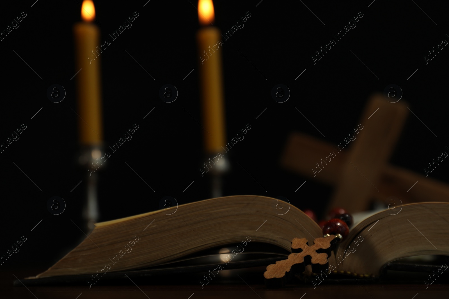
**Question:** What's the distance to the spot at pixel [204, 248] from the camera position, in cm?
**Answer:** Depth: 33 centimetres.

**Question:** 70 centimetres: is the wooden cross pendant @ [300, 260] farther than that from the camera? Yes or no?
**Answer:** no

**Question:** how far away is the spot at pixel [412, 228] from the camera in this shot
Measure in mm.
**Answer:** The camera is 330 millimetres from the spot at pixel [412, 228].

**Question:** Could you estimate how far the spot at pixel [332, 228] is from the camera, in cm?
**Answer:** Somewhere near 33 centimetres.

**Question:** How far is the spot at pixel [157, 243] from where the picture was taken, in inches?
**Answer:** Roughly 13 inches from the viewpoint.

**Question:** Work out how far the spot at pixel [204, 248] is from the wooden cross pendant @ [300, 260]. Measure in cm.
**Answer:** Just about 5 centimetres.

